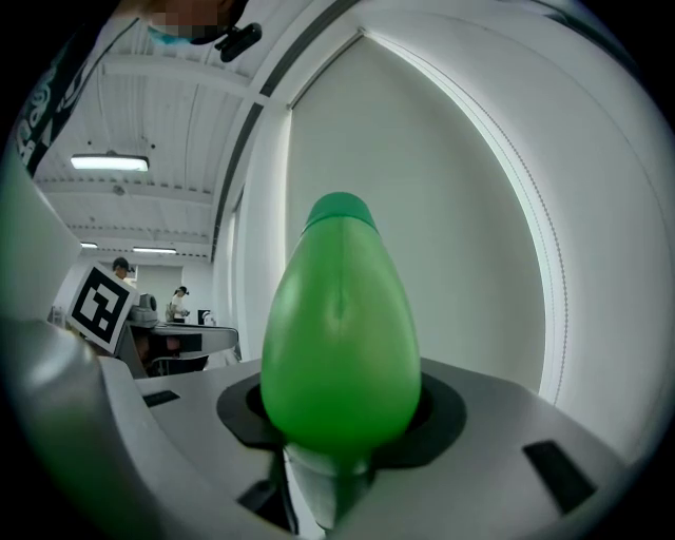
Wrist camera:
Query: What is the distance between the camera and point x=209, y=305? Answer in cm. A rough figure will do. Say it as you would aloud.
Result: Four hundred eighty-one centimetres.
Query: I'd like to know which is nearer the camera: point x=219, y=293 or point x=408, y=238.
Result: Point x=408, y=238.
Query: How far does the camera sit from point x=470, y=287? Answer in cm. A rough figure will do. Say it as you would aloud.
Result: Twenty-one centimetres.
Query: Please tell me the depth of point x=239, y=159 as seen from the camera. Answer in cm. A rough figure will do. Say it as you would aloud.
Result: One hundred forty-nine centimetres.
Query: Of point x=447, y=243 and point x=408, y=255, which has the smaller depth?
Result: Point x=447, y=243.
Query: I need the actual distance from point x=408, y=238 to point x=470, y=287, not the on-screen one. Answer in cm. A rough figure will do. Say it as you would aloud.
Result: Fifteen centimetres.
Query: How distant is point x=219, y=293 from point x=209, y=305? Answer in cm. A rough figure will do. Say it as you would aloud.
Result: Three hundred ninety centimetres.
